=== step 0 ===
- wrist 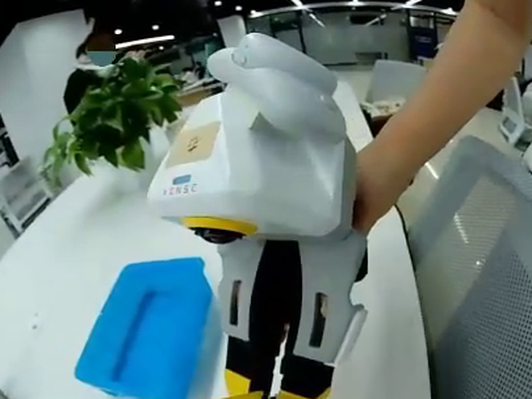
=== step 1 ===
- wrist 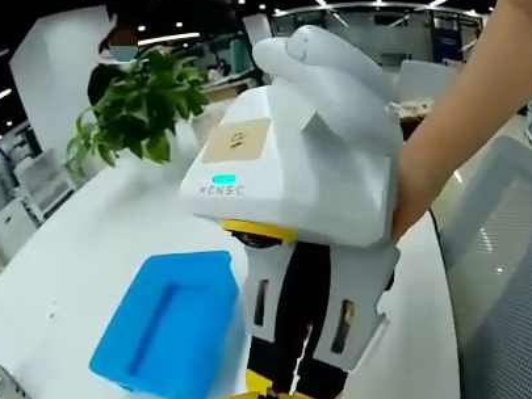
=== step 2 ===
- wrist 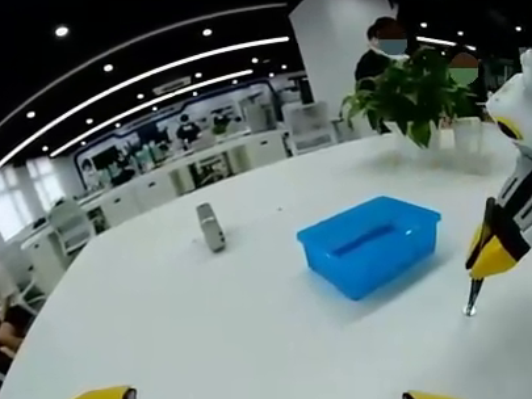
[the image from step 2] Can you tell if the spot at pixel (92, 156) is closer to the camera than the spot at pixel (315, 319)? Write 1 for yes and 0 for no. 0
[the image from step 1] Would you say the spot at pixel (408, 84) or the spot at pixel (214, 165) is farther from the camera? spot at pixel (408, 84)
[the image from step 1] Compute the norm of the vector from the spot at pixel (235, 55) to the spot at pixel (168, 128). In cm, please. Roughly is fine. 133
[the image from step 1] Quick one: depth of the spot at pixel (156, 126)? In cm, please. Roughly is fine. 59
